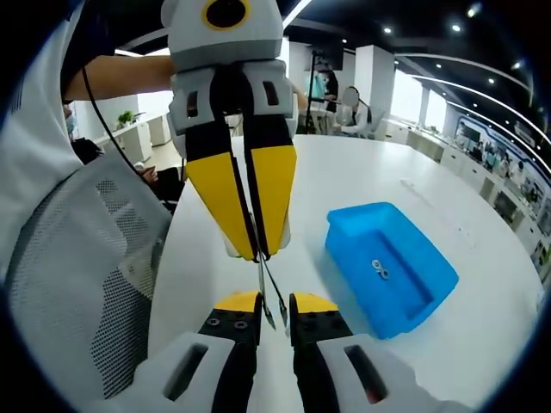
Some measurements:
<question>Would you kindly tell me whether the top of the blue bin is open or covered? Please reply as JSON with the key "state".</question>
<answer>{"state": "open"}</answer>
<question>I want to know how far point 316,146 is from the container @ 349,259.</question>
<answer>52.8 cm</answer>
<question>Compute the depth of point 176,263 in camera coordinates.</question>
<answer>20.8 cm</answer>
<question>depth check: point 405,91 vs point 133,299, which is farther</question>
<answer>point 405,91</answer>
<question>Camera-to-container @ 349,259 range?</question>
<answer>19.0 cm</answer>
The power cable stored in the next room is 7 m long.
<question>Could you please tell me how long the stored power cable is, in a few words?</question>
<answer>7 m</answer>
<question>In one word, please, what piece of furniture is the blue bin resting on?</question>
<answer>Table</answer>
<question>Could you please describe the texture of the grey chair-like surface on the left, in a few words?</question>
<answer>Mesh with small holes</answer>
